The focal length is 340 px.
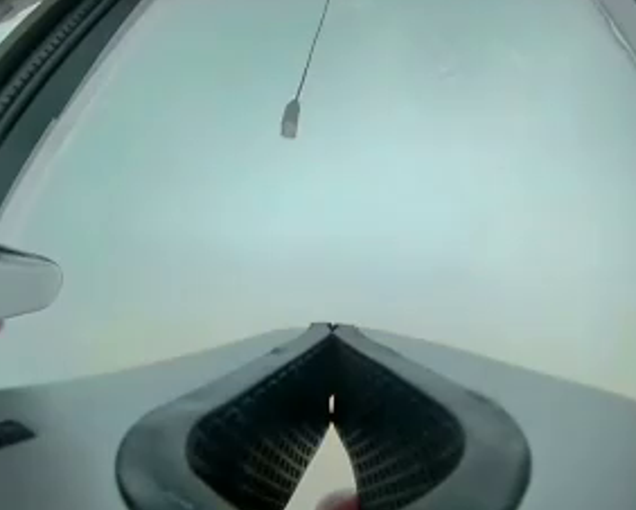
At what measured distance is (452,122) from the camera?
27.5 cm

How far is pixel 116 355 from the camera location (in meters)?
0.252

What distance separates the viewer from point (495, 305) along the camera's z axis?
21.5cm

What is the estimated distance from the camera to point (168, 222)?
291 millimetres

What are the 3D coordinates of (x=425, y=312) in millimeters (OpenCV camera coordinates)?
(69, 39, 224)

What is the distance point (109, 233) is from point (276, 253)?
171 mm

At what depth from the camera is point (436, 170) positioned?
0.260m

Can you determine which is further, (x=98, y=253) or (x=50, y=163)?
(x=50, y=163)

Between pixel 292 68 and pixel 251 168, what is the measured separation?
0.142m

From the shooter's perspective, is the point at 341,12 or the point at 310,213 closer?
the point at 310,213

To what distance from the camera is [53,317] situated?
277 mm

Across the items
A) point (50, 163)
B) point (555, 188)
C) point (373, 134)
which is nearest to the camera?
point (555, 188)

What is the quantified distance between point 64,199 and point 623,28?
0.695 metres

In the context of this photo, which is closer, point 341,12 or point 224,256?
point 224,256

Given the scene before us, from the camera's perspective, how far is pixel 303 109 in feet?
1.031

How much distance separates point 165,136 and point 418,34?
1.034 ft

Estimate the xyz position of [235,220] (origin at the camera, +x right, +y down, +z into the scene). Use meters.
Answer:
(-0.068, -0.027, 0.279)

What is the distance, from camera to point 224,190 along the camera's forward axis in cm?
29.3

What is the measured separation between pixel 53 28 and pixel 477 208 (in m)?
0.619

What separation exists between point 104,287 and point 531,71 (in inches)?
18.09

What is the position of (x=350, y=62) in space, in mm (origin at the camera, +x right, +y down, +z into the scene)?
(36, -210, 330)

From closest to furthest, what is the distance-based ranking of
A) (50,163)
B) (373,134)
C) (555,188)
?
1. (555,188)
2. (373,134)
3. (50,163)

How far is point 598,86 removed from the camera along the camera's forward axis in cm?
25.4
